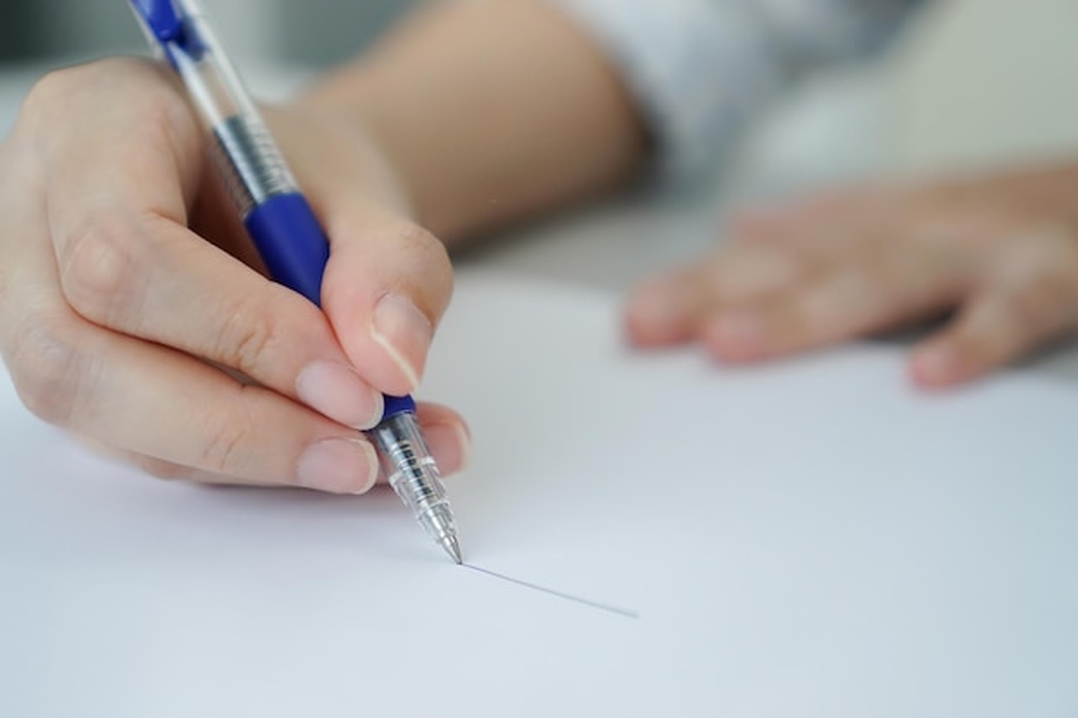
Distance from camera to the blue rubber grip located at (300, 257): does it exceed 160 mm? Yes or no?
yes
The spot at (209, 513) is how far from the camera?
308 mm
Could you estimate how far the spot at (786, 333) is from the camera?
396 mm
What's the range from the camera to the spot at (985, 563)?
305 mm
